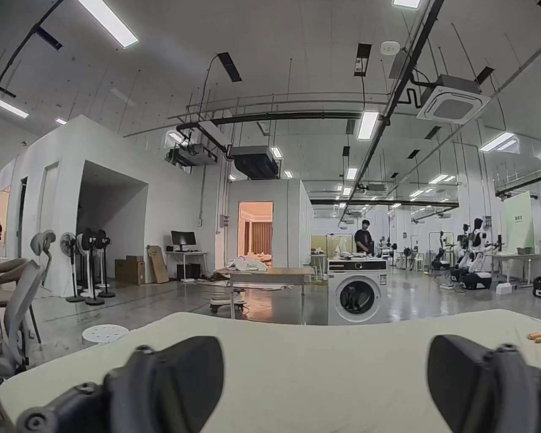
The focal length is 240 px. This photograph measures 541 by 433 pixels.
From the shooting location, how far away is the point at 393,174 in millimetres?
8697

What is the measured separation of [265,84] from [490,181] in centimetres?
755.7

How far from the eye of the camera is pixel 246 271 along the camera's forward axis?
2.396m

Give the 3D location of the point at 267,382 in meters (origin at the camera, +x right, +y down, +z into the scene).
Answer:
(-0.033, 0.493, 0.611)

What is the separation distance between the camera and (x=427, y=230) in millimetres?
7460

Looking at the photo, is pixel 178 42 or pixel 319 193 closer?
pixel 178 42

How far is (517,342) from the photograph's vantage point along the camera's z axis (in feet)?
1.580

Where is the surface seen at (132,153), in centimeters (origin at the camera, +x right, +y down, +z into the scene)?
(-323.9, -144.4, 496.1)

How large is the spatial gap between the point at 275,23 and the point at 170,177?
4577 mm

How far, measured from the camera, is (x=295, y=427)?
1.307 ft

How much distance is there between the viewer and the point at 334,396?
0.506m

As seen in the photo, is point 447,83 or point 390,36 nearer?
point 447,83

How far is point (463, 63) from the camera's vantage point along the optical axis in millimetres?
3611

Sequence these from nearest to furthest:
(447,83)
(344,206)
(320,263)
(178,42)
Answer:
(447,83) < (178,42) < (320,263) < (344,206)

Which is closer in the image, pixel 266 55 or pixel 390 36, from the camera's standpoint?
pixel 390 36

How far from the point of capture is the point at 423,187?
7979mm

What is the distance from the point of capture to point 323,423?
40.1 centimetres

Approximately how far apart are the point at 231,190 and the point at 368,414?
7.810 metres

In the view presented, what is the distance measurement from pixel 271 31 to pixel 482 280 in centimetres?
691.6

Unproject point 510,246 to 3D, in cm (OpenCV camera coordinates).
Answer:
(551.7, 65.9, 358.6)

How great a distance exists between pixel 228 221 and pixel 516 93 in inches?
385.99

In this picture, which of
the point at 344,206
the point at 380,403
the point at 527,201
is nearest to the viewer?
the point at 380,403

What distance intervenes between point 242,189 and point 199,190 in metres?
1.379
